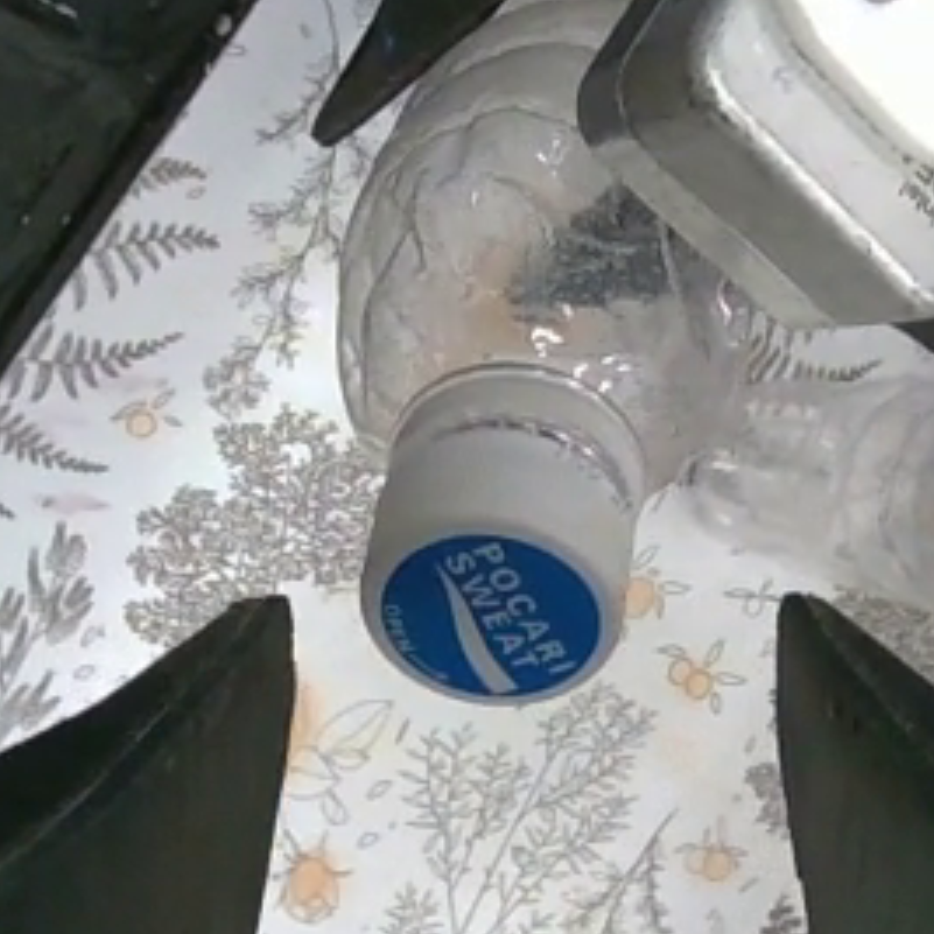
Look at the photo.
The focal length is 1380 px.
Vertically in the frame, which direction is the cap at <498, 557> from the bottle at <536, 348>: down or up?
Down.
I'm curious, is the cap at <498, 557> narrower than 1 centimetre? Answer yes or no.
No.
